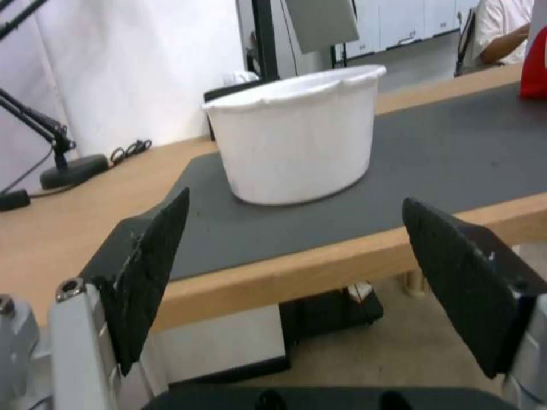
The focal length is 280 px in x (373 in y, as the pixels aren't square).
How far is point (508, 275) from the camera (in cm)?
7.6
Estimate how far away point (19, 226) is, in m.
0.460
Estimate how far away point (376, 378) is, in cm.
104.2
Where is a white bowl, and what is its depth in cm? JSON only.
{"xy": [295, 135], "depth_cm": 28.4}
